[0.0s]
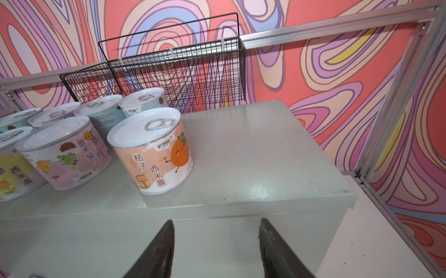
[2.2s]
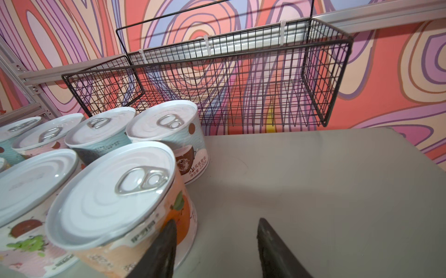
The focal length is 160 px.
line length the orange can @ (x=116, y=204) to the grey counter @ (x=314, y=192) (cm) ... 15
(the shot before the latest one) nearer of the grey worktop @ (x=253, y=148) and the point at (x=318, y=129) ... grey worktop @ (x=253, y=148)
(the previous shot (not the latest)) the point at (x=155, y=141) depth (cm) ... 14
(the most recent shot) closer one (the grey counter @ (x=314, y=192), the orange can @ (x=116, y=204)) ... orange can
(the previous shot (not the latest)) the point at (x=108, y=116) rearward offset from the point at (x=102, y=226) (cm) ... 7
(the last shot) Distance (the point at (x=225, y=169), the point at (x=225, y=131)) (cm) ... 29
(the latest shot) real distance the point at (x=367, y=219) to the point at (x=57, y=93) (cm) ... 79
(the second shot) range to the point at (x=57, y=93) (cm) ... 53
